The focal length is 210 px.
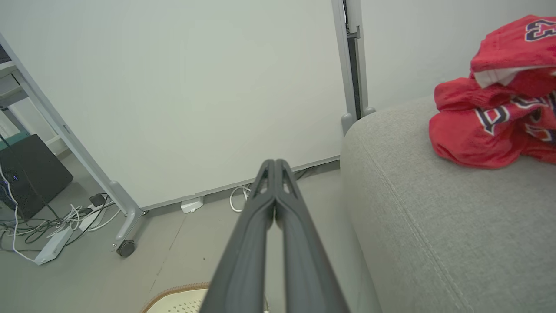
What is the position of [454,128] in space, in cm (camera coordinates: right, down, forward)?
(21.0, -3.3, 24.3)

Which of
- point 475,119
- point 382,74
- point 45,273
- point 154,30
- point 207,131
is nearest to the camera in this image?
point 475,119

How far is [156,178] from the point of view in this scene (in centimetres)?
85.9

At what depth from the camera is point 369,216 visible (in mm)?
333

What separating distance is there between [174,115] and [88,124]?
1.044 feet

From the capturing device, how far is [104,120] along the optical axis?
0.727m

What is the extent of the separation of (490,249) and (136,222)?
1.083 meters

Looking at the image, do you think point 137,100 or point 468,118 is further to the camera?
point 137,100

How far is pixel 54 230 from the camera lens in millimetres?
1147

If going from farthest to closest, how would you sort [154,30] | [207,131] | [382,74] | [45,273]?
1. [45,273]
2. [207,131]
3. [382,74]
4. [154,30]

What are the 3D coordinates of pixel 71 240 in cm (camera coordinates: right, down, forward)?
(-104.4, 43.2, 103.9)

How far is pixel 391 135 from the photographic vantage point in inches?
14.41

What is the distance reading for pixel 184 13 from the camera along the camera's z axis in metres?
0.575

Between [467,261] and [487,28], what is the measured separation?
78.6 cm

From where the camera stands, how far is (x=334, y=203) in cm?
74.4

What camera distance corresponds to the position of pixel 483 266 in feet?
0.568

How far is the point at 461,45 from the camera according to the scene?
627mm

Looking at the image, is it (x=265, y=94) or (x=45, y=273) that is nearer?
(x=265, y=94)

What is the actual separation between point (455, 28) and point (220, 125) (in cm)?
79.3

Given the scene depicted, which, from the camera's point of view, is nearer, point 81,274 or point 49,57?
point 49,57

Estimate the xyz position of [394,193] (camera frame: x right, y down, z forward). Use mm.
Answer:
(160, 51, 284)

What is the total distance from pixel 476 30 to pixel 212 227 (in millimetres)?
1096

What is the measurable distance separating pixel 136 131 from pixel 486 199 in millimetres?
905
